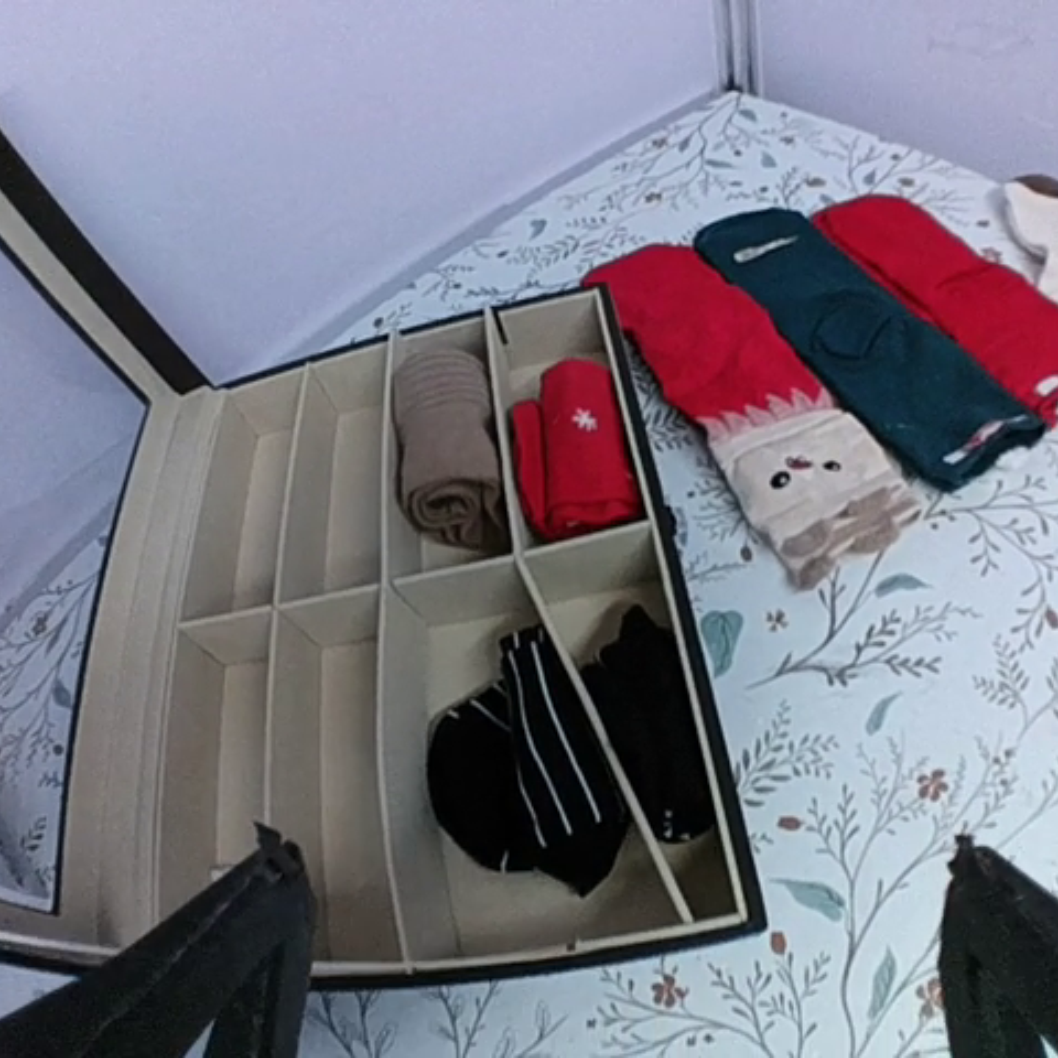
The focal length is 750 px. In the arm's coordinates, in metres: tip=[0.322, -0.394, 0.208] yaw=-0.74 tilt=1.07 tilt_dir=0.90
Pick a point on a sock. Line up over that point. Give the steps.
Sock: pixel (929, 402)
Spot straight below the gripper: (678, 950)
Error right in the image ≈ 0.144 m
Error up in the image ≈ 0.260 m
Image right, in the arm's axes = (cos(yaw), sin(yaw)) = (cos(-0.74), sin(-0.74)) = (0.738, -0.674)
Image up, in the arm's axes = (-sin(yaw), cos(yaw)) = (0.674, 0.738)
Move = error right × image right + error up × image up = 0.144 × (0.738, -0.674) + 0.260 × (0.674, 0.738) = (0.282, 0.095) m
Goal = tip + move = (0.322, -0.394) + (0.282, 0.095) = (0.604, -0.299) m
Length of the move = √(0.282² + 0.095²) = 0.298 m
Lined up before the move (within 0.02 m)? 0.298 ≥ 0.02, so no
